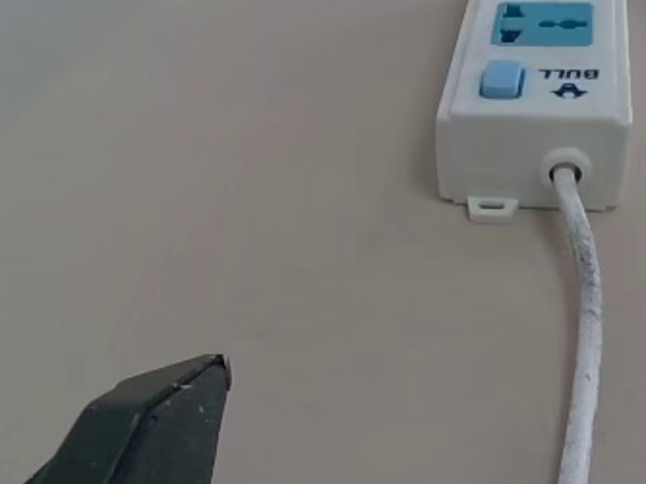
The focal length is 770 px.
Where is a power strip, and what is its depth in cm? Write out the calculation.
Location: (534, 101)
Edges: (451, 66), (627, 66)
Size in pixels = 627 - 451 = 176 px
True size ≈ 5.4 cm
Distance from the camera = focal length * true size / size in pixels = 770 * 5.4 / 176 = 23.6 cm
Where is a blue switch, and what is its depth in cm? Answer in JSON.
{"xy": [505, 76], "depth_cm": 22.6}
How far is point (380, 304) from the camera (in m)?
0.216
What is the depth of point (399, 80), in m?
0.304
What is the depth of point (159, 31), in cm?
34.9
